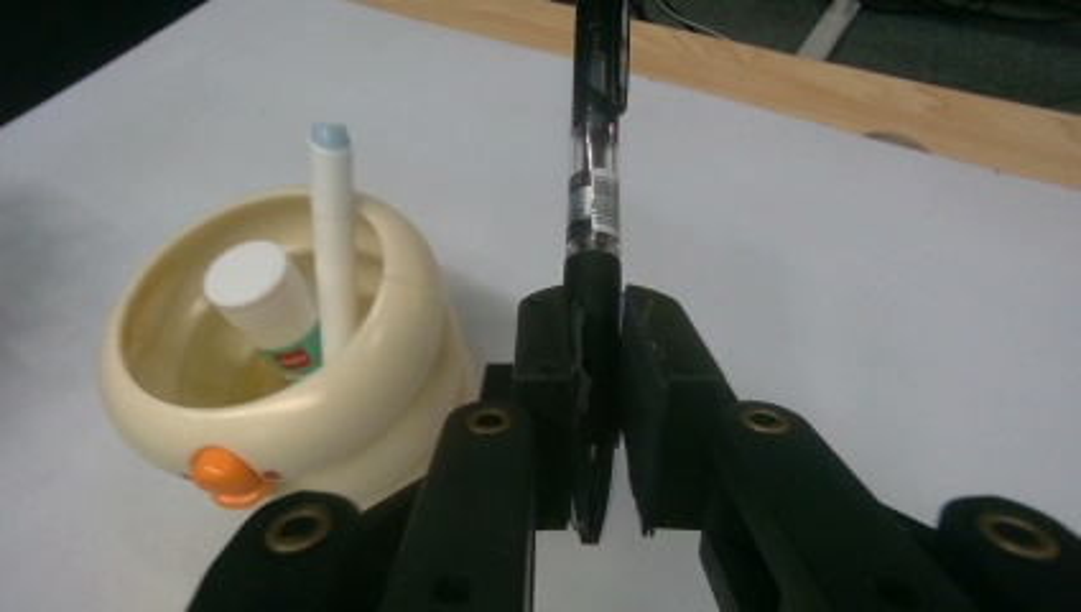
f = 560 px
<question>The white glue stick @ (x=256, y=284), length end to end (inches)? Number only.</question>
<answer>1.6</answer>
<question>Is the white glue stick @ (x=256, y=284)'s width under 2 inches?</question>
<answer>yes</answer>
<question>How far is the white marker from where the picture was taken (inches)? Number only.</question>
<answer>6.6</answer>
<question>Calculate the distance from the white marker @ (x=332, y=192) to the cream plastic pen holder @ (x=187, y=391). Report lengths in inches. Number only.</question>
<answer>3.1</answer>
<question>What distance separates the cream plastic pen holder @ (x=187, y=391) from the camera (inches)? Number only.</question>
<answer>6.8</answer>
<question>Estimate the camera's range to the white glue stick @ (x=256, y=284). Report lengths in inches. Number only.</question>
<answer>6.4</answer>
